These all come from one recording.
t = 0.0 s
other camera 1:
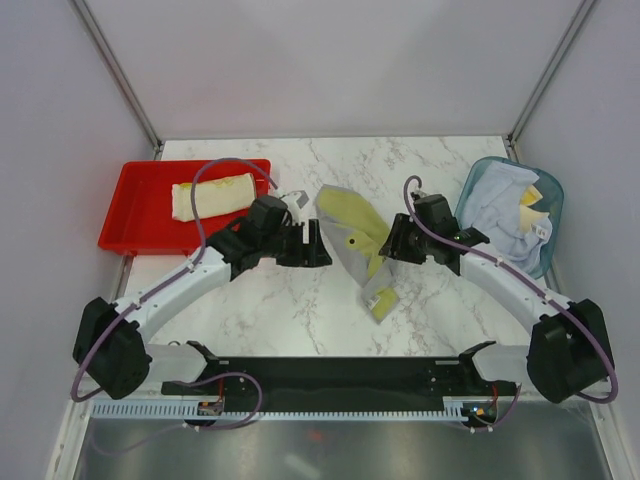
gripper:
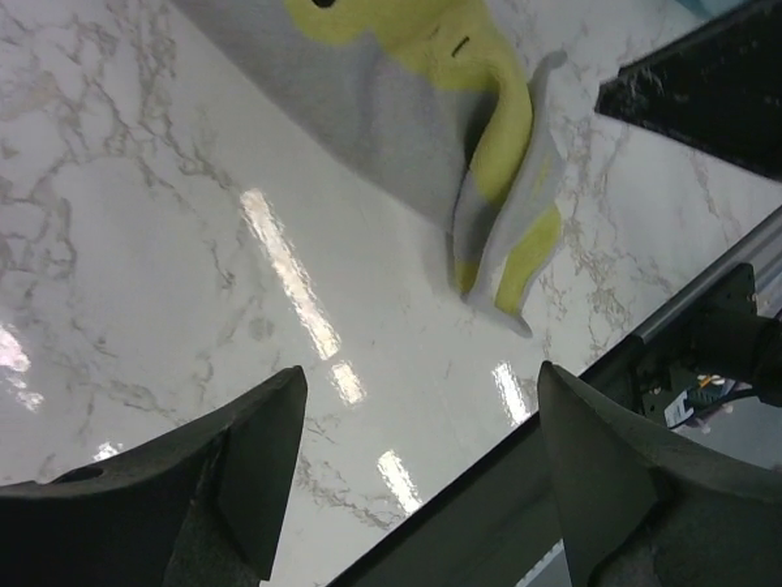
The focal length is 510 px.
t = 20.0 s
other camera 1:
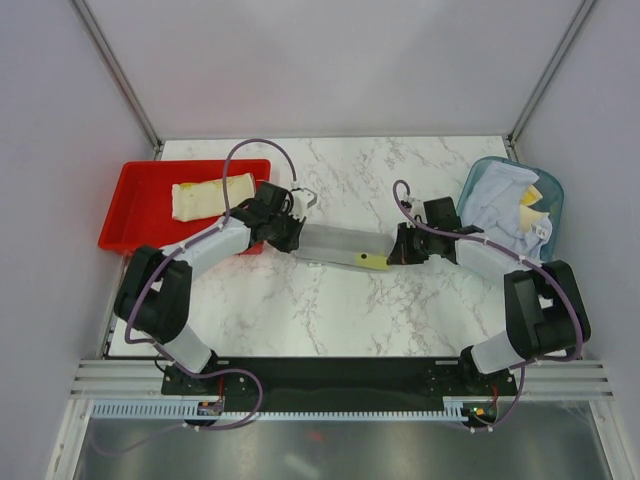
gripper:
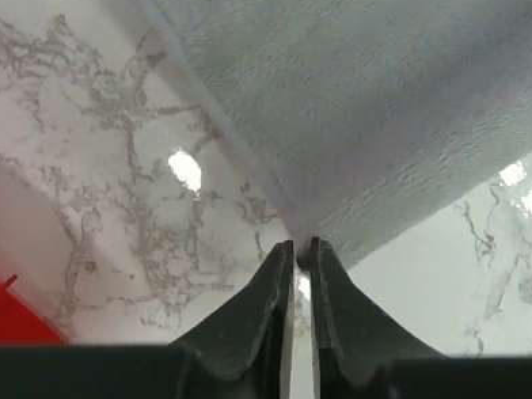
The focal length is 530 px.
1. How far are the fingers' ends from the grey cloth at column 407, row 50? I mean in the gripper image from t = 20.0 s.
8.7 cm
